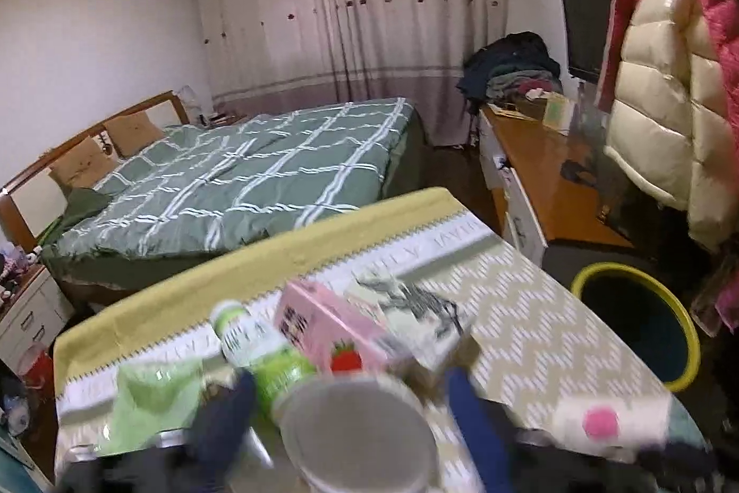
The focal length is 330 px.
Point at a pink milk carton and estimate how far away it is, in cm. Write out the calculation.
Location: (331, 331)
Edges: (316, 366), (359, 310)
Size in the image = √((359 - 316)² + (366 - 310)²) = 71 px
Real size ≈ 5.5 cm
Depth = focal length × real size / size in the image = 330 × 5.5 / 71 = 25.6 cm
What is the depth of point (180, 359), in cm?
31.3
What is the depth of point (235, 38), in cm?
237.3
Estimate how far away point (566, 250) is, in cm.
65.1
